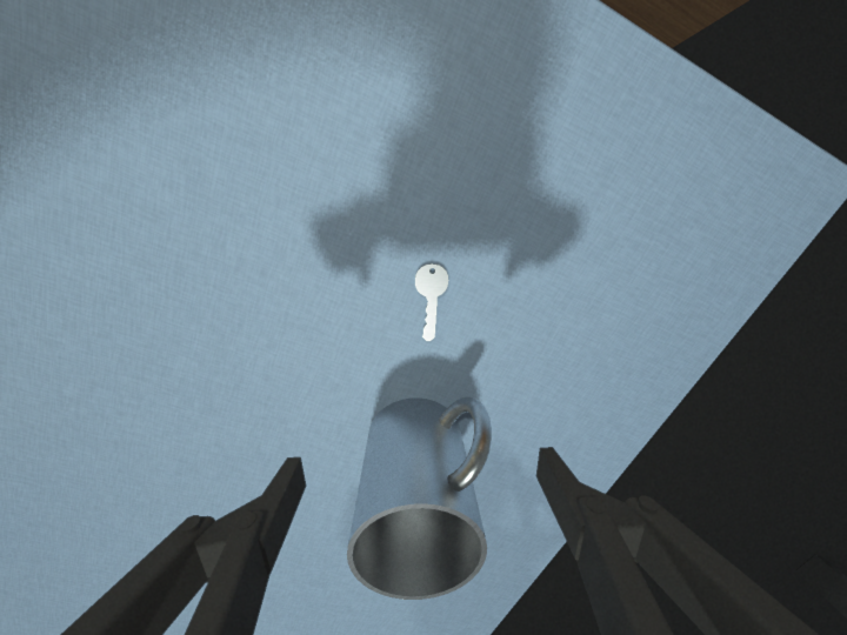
The along-axis distance from the fingertips to the mug at <420, 479> works out to 4.0 centimeters.
To center the key at <431, 292> on the tool axis, the gripper moves 0.9 centimeters to the right and 3.8 centimeters up.
The left-right offset of pixel <497, 15> with respect to the end effector is 4.3 centimeters to the right.
The horizontal and vertical correction to target pixel <393, 293> is 1.6 centimeters to the left and 3.7 centimeters up.
In the wrist camera image, the vertical offset of the mug at <420, 479> from the gripper's pointing line is 4.8 centimeters down.
Only counting the approach direction, the key at <431, 292> is forward of the fingertip plane by 11.1 centimeters.
